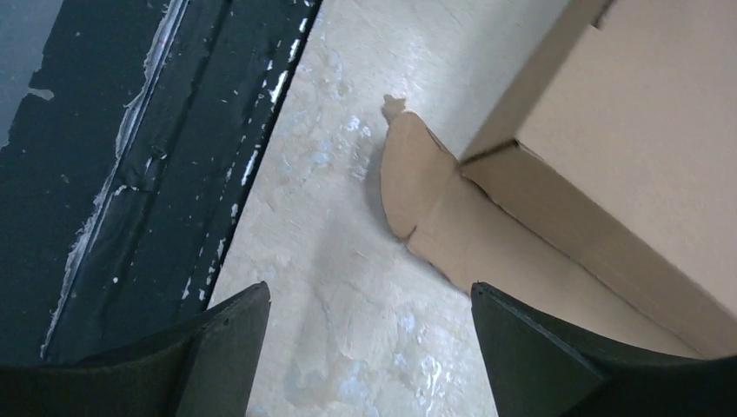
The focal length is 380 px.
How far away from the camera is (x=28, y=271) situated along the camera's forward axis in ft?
0.586

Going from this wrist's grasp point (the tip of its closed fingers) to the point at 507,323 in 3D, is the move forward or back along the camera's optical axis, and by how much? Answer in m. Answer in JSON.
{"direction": "back", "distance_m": 0.037}

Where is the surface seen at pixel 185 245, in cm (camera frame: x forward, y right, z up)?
(19.4, -9.8, -1.6)

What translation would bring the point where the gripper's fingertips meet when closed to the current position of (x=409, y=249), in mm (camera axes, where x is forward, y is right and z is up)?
(62, 21, 6)

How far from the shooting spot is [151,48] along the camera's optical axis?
0.188 metres

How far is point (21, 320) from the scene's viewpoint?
7.03 inches

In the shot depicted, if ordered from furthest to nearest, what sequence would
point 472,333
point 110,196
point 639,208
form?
point 472,333
point 110,196
point 639,208

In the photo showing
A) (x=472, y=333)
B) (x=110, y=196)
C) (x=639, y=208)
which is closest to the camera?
(x=639, y=208)

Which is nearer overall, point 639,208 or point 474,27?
point 639,208

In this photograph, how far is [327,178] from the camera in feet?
0.676

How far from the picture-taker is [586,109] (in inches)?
6.10

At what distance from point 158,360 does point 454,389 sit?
0.179 metres

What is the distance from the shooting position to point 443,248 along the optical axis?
0.213 m

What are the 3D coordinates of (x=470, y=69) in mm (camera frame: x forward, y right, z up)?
(217, 55, 84)

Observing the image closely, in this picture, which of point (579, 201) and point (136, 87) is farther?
point (136, 87)

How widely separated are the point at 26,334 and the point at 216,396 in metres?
0.151

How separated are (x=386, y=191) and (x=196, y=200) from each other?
99mm

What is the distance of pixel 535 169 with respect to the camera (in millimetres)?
159

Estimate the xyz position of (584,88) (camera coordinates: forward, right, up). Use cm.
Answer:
(15.5, 8.7, 5.2)

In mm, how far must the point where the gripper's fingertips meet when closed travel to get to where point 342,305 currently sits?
64

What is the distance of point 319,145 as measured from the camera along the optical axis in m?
0.206

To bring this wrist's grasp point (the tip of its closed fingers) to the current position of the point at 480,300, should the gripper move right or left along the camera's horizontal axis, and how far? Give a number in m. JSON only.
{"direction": "right", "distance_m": 0.040}

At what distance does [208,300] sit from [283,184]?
72mm

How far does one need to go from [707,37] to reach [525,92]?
79mm

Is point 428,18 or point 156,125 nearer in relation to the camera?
point 156,125

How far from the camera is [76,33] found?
18.4 cm
